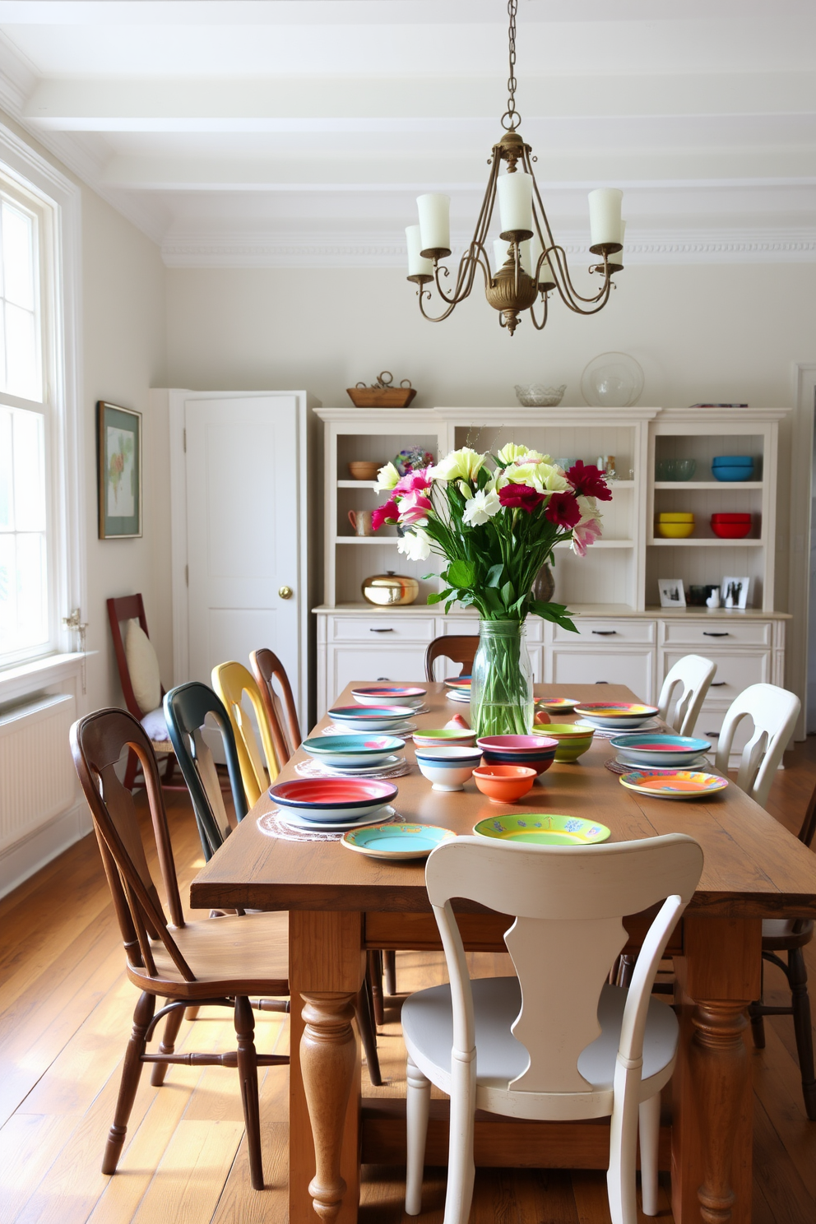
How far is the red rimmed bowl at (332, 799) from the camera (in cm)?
193.2
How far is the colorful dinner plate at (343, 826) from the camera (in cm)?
183.9
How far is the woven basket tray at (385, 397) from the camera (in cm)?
546.5
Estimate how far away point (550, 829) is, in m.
1.763
